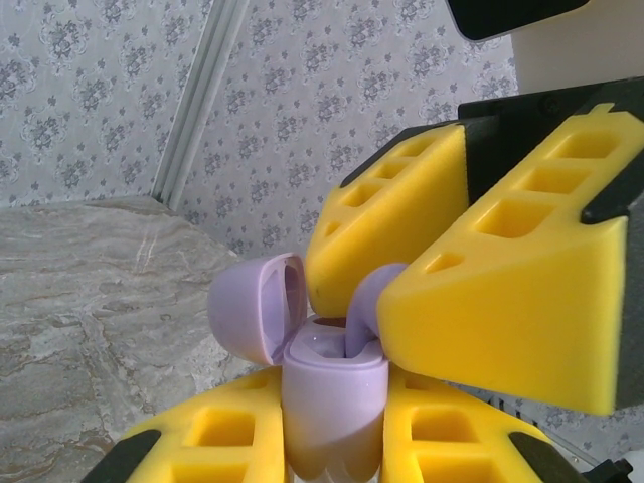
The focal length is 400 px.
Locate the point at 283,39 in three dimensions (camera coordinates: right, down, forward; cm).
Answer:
(-6.4, -35.3, 68.7)

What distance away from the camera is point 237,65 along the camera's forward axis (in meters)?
0.727

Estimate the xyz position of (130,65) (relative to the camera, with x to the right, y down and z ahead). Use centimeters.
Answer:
(-29.7, -27.5, 61.3)

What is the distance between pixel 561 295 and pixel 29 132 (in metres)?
0.653

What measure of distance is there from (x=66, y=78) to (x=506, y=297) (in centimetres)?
64.9

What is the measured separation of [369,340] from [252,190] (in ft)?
2.322

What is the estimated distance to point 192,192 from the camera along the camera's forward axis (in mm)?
811

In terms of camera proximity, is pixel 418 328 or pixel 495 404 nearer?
pixel 418 328

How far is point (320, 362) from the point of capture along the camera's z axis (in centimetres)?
6.9

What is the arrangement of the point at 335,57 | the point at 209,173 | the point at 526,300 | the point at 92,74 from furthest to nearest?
1. the point at 209,173
2. the point at 335,57
3. the point at 92,74
4. the point at 526,300

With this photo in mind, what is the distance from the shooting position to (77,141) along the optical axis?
1.960 ft

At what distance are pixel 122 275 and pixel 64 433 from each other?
235 millimetres

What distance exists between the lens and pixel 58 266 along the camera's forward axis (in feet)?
1.538

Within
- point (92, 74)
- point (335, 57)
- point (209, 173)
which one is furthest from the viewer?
point (209, 173)

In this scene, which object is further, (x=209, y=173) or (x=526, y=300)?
(x=209, y=173)

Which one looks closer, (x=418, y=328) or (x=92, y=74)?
(x=418, y=328)

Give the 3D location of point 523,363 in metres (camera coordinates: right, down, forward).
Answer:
(0.033, 0.020, 0.064)

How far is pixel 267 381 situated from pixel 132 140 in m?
0.718

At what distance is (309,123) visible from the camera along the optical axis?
696mm

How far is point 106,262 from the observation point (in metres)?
0.517

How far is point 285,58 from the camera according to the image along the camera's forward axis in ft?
2.270

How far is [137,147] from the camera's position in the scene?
71.0 cm

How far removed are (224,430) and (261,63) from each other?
2.413 ft
